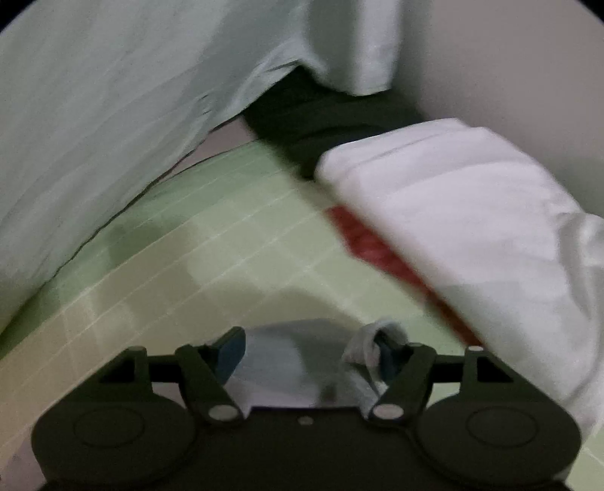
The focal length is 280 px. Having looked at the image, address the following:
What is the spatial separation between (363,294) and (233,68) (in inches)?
11.24

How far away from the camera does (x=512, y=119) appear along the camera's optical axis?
285mm

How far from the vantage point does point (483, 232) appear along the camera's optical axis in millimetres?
201

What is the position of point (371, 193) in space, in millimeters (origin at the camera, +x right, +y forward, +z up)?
(54, 230, 62)

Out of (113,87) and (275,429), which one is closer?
(275,429)

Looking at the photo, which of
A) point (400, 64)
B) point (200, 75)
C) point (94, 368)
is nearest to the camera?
point (94, 368)

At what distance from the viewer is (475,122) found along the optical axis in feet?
1.106

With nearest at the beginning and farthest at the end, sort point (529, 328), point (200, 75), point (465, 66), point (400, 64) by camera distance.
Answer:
point (529, 328), point (200, 75), point (465, 66), point (400, 64)

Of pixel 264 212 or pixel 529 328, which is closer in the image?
pixel 529 328

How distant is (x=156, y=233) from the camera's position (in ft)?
0.963

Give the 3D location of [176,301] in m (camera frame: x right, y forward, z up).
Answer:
(-0.121, 0.238, -0.032)

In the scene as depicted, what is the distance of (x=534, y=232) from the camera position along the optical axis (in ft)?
0.659

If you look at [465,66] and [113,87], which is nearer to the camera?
[113,87]

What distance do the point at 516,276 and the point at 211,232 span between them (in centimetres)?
29.2

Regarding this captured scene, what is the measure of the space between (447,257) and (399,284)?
0.055m

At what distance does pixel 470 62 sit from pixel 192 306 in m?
0.480

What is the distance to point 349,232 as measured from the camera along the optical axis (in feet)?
0.868

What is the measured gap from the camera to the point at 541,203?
0.728 ft

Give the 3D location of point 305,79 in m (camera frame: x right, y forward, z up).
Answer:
(-0.004, 0.333, 0.261)

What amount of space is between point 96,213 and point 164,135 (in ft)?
0.379

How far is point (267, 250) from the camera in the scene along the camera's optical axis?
27.1cm

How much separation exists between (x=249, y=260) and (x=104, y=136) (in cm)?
19.1

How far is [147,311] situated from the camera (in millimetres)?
232
